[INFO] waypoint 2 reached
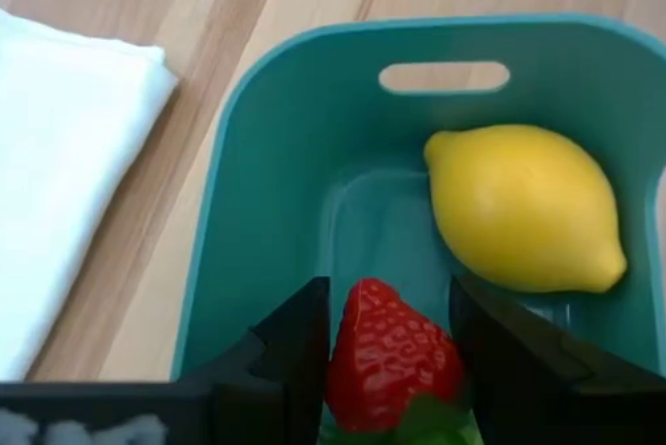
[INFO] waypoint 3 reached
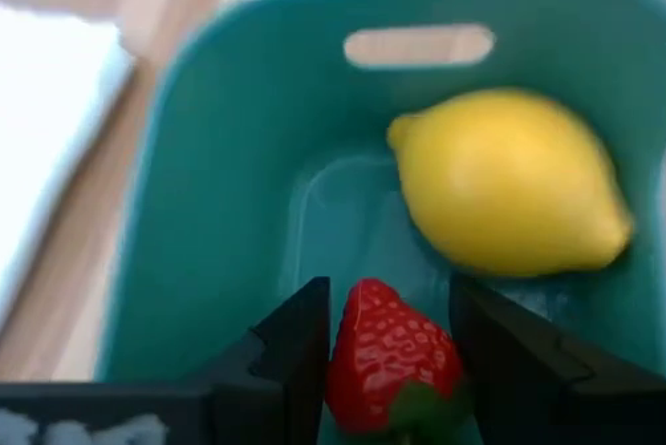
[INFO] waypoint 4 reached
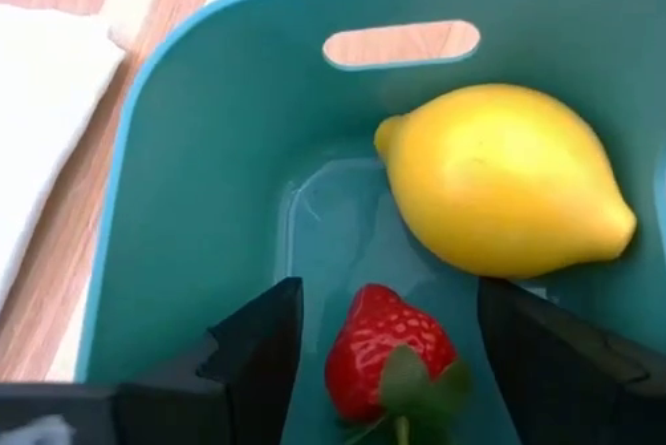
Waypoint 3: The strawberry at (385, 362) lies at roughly 3.4 inches from the camera.
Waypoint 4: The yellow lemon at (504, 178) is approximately 1.7 inches in width.
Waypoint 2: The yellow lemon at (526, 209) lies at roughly 4.1 inches from the camera.
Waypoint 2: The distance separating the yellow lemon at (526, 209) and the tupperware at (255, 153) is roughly 2.8 inches.
